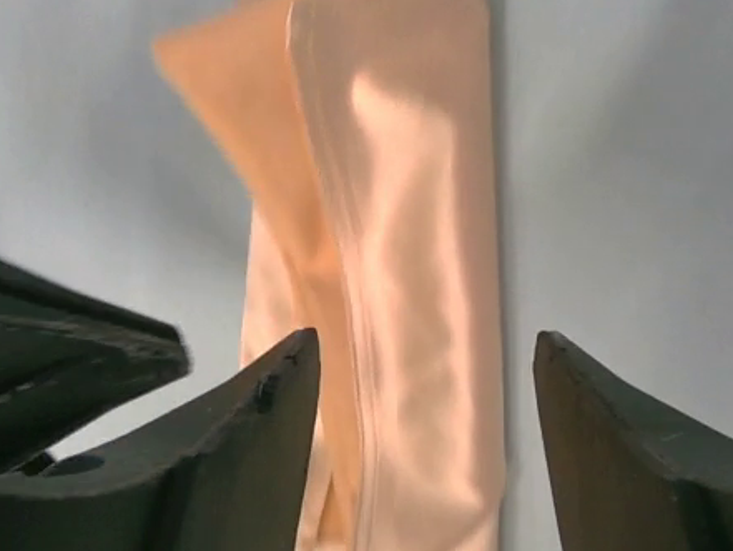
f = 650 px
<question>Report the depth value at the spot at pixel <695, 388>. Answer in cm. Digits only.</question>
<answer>19.5</answer>
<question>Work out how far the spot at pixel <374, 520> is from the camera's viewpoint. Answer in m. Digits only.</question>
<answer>0.257</answer>
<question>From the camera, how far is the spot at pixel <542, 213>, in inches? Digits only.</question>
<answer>8.3</answer>
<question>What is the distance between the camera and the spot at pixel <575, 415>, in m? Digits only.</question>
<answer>0.102</answer>
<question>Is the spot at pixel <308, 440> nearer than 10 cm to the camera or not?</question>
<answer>no</answer>
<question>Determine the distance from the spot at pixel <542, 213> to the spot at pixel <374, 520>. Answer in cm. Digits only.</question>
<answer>13.7</answer>
